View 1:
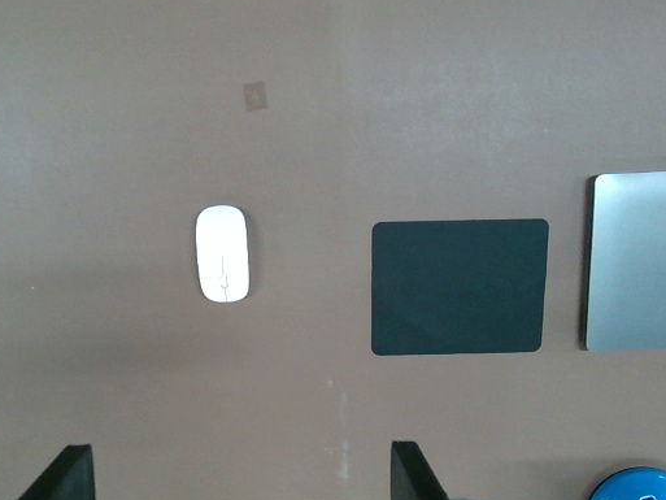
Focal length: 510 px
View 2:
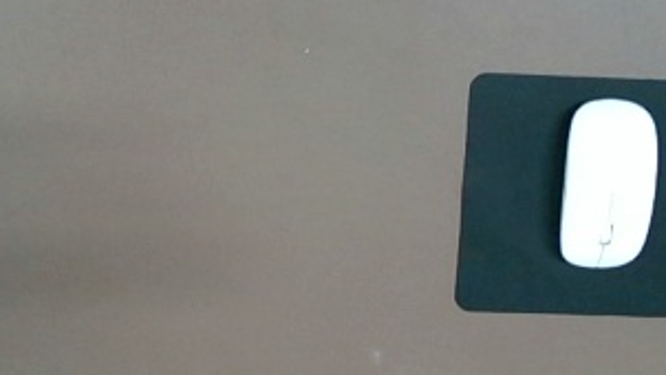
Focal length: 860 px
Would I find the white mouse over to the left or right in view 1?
left
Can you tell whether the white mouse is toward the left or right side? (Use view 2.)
right
